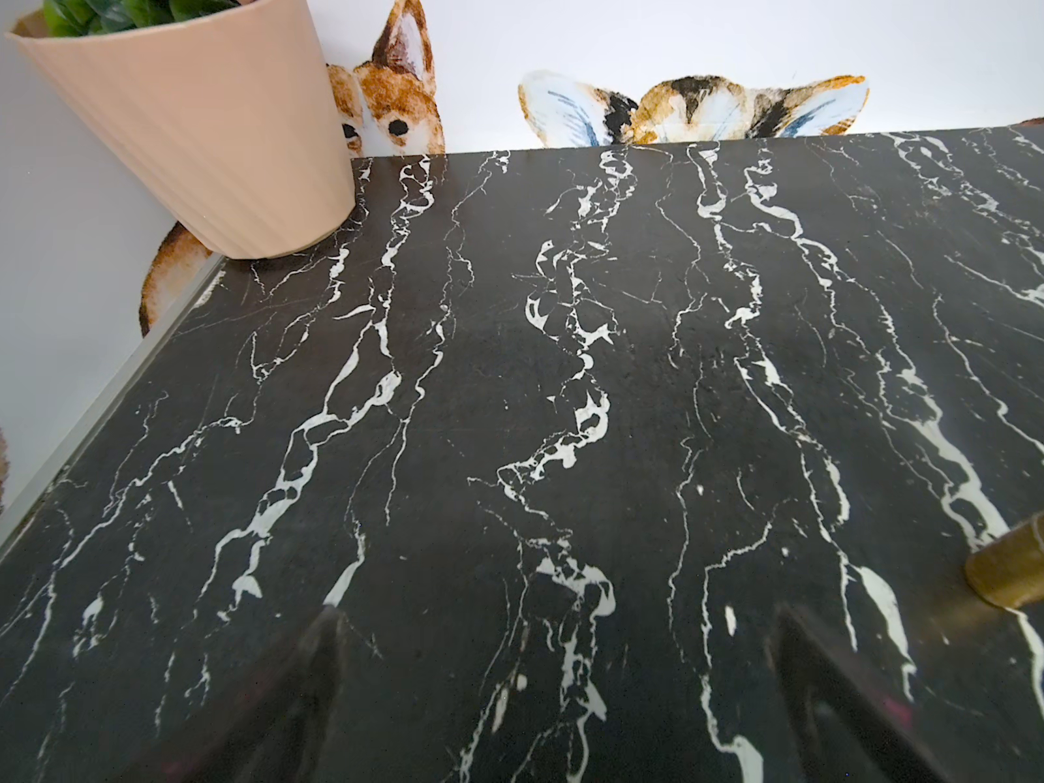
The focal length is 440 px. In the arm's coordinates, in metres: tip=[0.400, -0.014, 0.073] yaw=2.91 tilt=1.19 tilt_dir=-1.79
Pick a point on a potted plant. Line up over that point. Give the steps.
Potted plant: at (198, 85)
Spot straight below the gripper: (572, 683)
Offset right in the image: about -0.173 m
Offset up in the image: about 0.216 m
Image right, in the arm's axes = (cos(yaw), sin(yaw)) = (cos(2.91), sin(2.91)) = (-0.973, 0.230)
Image up, in the arm's axes = (-sin(yaw), cos(yaw)) = (-0.230, -0.973)
Move = offset right * image right + offset up * image up = -0.173 * (-0.973, 0.230) + 0.216 * (-0.230, -0.973) = (0.119, -0.250) m
New position = tip + move = (0.400, -0.014) + (0.119, -0.250) = (0.519, -0.264) m
Length of the move = sqrt(0.119^2 + (-0.250)^2) = 0.277 m
Lined up to begin with (within 0.02 m)? 0.277 >= 0.02, so no
